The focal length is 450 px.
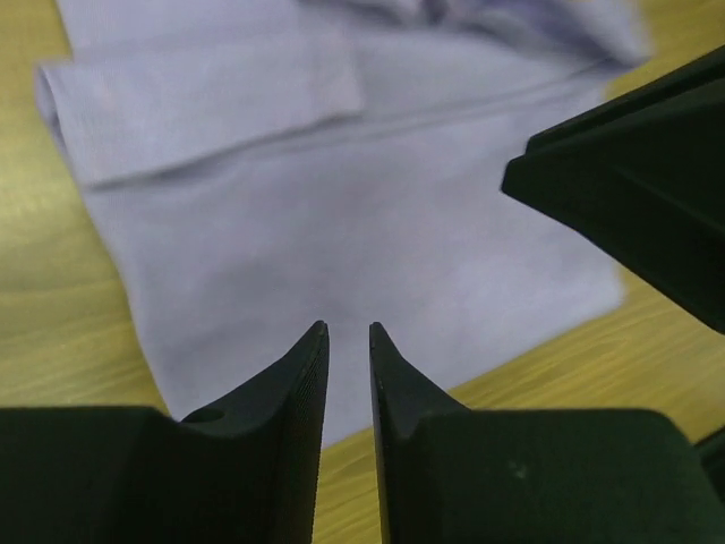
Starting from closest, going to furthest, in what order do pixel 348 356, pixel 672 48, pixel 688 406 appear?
pixel 348 356
pixel 672 48
pixel 688 406

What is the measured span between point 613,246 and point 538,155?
0.03 m

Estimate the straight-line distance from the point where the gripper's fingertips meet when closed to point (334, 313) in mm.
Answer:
52

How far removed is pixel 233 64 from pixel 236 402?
138 millimetres

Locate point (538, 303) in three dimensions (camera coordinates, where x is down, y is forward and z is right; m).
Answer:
(0.014, 0.243, 0.095)

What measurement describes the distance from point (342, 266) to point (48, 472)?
0.555 feet

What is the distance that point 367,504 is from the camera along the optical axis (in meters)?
0.22

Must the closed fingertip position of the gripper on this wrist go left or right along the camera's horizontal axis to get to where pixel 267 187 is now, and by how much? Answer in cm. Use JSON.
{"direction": "left", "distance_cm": 3.3}

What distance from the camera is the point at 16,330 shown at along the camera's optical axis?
6.16 inches

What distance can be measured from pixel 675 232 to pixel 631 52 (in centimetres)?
17.9

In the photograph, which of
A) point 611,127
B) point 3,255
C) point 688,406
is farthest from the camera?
point 688,406

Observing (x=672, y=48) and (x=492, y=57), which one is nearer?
(x=492, y=57)

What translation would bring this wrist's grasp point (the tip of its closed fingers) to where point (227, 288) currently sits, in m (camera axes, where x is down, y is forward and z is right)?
(-0.014, 0.032, -0.050)

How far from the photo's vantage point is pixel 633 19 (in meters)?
0.24

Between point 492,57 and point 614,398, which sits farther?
point 614,398

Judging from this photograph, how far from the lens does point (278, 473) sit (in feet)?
0.21

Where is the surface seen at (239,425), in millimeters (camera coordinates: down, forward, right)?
(23, 67, -19)

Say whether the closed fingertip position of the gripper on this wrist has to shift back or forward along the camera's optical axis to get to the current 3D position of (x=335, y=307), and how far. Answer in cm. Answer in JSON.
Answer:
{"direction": "forward", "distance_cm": 5.1}

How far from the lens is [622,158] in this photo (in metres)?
0.11

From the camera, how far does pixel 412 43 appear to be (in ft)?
0.63

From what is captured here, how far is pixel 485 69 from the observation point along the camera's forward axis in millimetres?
209

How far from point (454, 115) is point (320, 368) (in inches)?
5.73

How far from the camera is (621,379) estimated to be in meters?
0.28

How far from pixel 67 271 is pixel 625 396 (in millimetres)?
316

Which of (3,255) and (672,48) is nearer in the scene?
(3,255)

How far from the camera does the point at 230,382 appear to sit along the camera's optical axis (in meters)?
0.19

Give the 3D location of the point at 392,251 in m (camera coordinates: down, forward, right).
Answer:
(-0.012, 0.206, 0.013)
